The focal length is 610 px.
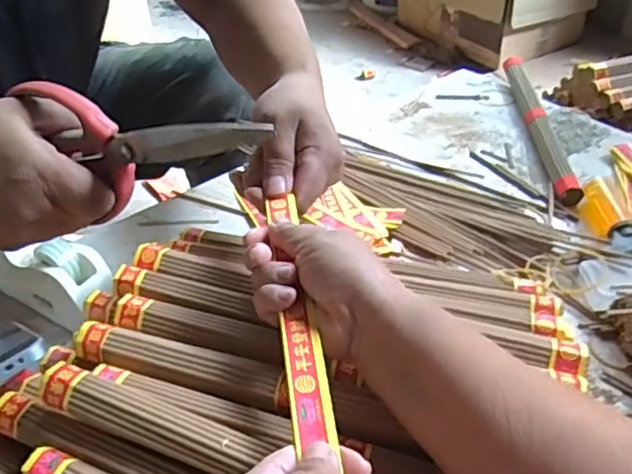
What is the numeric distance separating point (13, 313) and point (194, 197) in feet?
0.73

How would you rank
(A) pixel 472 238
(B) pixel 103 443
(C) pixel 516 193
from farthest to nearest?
(C) pixel 516 193 → (A) pixel 472 238 → (B) pixel 103 443

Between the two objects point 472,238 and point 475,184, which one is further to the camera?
point 475,184

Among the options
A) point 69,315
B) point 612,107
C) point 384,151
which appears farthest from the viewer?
point 612,107

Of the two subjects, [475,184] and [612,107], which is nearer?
[475,184]

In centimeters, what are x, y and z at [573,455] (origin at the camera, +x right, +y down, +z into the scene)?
(10.7, 9.1, 26.3)

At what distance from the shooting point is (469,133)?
73.0cm

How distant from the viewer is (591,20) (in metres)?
1.81

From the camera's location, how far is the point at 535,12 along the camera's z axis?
5.554 ft

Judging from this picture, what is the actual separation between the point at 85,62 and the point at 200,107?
0.473 feet

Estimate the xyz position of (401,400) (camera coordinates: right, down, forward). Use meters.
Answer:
(0.044, 0.085, 0.321)

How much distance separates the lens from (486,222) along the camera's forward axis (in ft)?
1.94

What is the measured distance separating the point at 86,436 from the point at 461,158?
0.50 meters

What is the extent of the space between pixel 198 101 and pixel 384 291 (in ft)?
1.63

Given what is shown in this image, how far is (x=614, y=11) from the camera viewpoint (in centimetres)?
176.3

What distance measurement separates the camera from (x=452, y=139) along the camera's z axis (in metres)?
0.72

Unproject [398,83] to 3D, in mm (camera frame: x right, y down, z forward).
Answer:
(234, -439, 1762)

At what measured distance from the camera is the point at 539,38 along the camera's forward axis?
5.741ft

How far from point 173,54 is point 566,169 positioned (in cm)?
48.1

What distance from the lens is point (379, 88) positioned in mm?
1765

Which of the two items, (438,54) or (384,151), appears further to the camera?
(438,54)

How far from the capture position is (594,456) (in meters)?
0.26

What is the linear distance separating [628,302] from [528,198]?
177 millimetres
